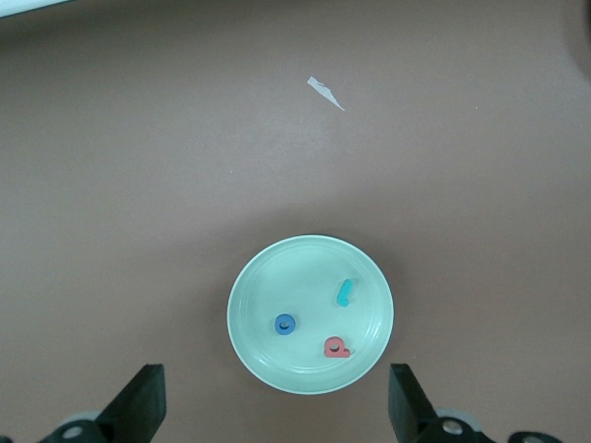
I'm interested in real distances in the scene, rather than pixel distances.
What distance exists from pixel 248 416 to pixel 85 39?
1.623ft

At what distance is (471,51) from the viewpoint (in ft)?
1.474

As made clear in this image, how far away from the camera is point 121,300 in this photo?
0.467m

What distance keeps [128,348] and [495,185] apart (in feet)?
1.640

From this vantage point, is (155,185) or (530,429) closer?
(155,185)

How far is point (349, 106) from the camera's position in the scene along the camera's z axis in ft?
1.482

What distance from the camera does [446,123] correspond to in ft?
1.498

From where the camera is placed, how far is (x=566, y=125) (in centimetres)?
46.1

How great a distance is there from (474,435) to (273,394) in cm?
42.7

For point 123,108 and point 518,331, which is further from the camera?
point 518,331

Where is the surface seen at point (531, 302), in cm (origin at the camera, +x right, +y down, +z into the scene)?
(30.7, 10.5, 48.3)

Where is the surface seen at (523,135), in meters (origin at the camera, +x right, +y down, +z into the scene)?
(0.281, -0.105, 0.461)

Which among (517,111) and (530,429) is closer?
(517,111)

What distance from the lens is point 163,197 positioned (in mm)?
456

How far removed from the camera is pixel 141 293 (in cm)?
46.7

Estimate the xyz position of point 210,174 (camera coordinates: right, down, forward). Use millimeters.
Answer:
(-101, -55, 455)

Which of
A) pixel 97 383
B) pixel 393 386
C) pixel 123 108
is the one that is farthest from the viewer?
pixel 97 383

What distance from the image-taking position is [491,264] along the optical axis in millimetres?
476

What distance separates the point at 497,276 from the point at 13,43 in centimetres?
63.8

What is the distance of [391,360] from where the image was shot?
1.590 feet

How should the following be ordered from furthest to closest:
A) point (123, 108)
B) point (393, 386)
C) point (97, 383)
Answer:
point (97, 383)
point (123, 108)
point (393, 386)

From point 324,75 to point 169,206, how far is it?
241 millimetres

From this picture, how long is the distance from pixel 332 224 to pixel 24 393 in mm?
439
